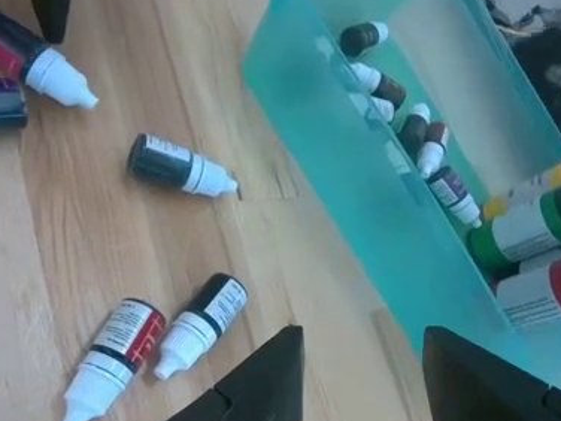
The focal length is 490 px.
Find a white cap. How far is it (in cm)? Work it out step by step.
Location: (52, 78)
Endpoints: (54, 97), (75, 68)
Apparent span = √((75 - 54)² + (97 - 68)²) = 36 px
True span ≈ 1.5 cm
Distance from the camera = focal length · true span / apparent span = 490 · 1.5 / 36 = 20.4 cm
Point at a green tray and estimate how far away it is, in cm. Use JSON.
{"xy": [443, 55], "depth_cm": 37.8}
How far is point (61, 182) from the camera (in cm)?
19.4
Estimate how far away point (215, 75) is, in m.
0.262
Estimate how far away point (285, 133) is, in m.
0.270
